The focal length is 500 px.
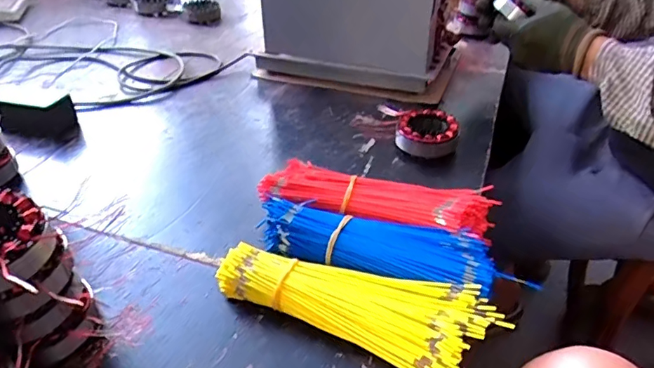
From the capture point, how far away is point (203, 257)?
549 millimetres

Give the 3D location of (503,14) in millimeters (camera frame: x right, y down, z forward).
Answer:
(280, -269, 793)

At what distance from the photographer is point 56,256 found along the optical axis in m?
0.402

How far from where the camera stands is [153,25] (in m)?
1.176

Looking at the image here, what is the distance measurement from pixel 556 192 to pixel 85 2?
3.940 ft

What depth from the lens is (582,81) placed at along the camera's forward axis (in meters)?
0.741

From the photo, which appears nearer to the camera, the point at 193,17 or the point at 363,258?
the point at 363,258

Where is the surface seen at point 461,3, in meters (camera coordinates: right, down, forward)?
(0.278, -0.374, 1.033)

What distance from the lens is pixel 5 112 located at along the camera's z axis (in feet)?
2.426

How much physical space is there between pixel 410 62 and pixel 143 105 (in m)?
0.449

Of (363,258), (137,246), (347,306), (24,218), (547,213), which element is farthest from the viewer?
(547,213)

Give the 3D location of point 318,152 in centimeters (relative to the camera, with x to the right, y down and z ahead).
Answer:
(-1.3, -4.6, 71.7)

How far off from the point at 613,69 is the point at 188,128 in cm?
62.1

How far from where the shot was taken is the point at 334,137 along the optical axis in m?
0.745

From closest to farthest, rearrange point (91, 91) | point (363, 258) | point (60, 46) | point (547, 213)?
point (363, 258) < point (547, 213) < point (91, 91) < point (60, 46)

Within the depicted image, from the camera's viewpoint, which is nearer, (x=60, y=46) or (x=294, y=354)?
(x=294, y=354)

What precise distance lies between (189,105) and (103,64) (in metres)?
0.261

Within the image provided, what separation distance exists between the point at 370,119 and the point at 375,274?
1.152 ft

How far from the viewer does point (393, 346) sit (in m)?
0.434

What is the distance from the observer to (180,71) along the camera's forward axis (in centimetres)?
92.6

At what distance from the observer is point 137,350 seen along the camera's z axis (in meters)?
0.460

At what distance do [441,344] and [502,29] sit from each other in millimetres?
543

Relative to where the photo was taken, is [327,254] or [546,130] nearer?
[327,254]
